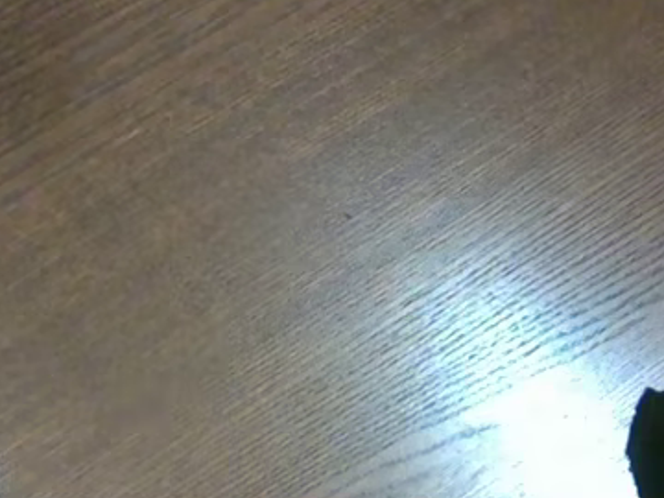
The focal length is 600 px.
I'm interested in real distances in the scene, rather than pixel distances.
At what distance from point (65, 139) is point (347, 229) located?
0.312 ft

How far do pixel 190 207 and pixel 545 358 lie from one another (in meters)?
0.148

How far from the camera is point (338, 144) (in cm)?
19.9

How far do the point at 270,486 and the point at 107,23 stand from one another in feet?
0.547

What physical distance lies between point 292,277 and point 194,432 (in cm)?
6.4

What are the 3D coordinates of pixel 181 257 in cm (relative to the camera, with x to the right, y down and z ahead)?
(-4.9, 0.3, 19.2)

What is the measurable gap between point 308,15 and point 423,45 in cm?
4.0

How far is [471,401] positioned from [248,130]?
133 millimetres

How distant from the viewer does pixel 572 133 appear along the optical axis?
223 mm

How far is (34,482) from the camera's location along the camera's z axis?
19.3 centimetres

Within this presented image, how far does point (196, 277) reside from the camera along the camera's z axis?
0.638 ft

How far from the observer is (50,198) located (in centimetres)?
17.6

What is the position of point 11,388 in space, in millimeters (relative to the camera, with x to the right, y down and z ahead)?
(-103, 45, 185)

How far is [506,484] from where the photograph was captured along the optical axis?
24.9cm

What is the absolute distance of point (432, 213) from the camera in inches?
8.42

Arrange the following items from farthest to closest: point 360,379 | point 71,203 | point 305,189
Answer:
point 360,379, point 305,189, point 71,203

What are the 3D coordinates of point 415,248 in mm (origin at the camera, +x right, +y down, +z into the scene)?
(29, 0, 215)

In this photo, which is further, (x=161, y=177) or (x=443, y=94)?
(x=443, y=94)

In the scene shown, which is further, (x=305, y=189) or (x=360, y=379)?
(x=360, y=379)

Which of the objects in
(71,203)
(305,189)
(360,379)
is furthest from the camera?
(360,379)

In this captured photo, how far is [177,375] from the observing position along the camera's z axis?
0.656ft

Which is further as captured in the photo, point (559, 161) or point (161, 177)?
point (559, 161)

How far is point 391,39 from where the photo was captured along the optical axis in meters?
0.196
